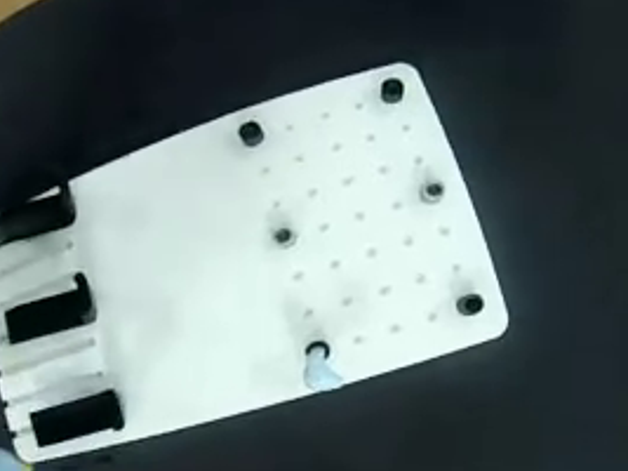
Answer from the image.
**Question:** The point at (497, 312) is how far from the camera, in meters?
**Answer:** The depth is 0.245 m.

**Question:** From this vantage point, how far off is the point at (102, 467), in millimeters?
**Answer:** I'd estimate 248 mm.

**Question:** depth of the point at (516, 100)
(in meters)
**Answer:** 0.273 m from the camera.

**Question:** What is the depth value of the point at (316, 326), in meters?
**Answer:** Approximately 0.250 m.

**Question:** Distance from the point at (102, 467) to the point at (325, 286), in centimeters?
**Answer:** 16.7 cm

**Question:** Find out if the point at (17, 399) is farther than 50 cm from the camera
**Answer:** no

